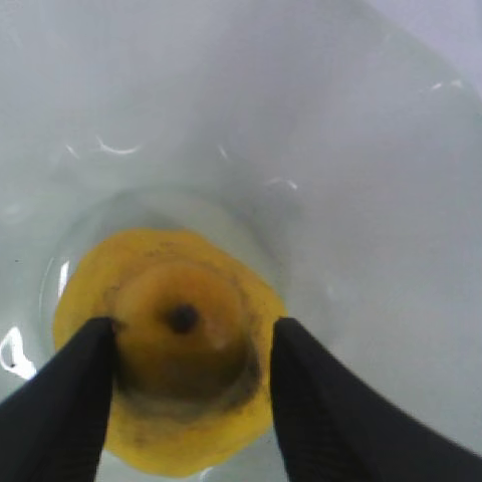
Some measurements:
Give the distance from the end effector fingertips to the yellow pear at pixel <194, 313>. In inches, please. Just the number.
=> 0.9
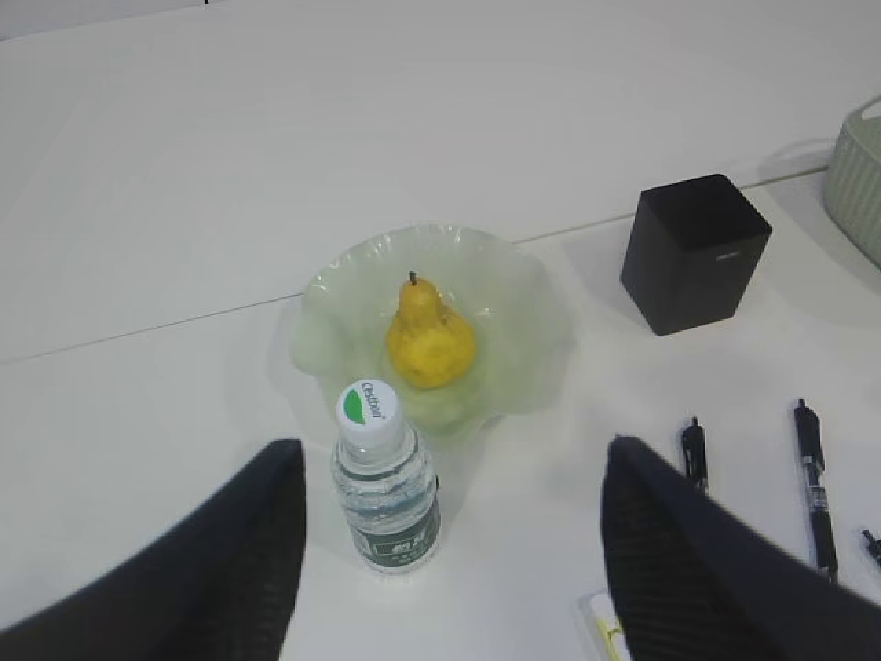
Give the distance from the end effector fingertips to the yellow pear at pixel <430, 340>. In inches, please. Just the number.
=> 15.3
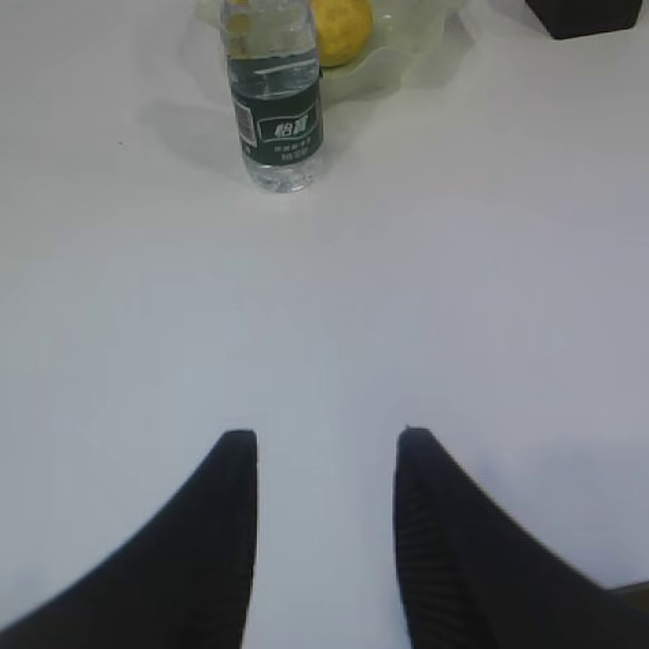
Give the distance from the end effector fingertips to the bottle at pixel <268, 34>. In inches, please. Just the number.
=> 12.9
